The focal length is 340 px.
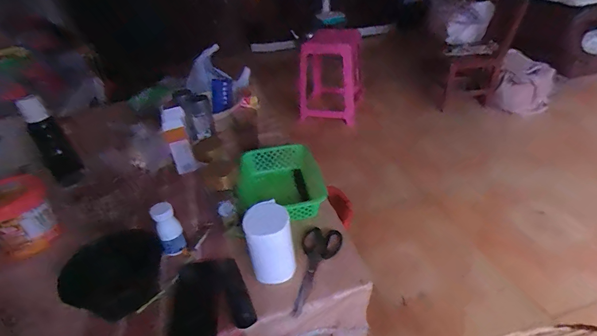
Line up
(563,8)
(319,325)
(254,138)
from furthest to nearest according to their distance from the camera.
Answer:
(563,8) > (254,138) > (319,325)

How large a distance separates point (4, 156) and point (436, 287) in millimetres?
1319

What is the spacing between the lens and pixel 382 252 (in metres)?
1.189

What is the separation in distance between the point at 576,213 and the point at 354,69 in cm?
117.9

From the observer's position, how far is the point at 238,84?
1258 mm

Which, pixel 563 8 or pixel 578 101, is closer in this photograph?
pixel 563 8

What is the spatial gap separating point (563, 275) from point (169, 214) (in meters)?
1.223

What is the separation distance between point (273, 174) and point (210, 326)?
0.439 meters

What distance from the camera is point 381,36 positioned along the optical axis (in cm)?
265.4

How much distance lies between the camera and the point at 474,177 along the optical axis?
4.628ft

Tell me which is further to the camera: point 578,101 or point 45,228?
point 578,101

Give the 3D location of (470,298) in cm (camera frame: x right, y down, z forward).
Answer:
(54.2, 41.4, 108.0)

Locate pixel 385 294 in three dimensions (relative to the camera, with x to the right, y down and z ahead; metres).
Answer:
(0.278, 0.403, 1.092)

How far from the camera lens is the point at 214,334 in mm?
549

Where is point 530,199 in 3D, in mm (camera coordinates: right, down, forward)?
(907, 122, 1337)

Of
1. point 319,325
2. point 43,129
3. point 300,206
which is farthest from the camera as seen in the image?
point 43,129

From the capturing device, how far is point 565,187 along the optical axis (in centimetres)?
136.3

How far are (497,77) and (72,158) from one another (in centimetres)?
197.0

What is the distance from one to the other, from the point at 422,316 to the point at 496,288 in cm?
26.7

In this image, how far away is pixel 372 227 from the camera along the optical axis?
1.248m

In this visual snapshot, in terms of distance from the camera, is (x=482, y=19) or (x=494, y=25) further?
(x=482, y=19)

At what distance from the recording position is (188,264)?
675 mm

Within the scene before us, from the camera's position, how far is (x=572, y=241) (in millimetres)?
1194
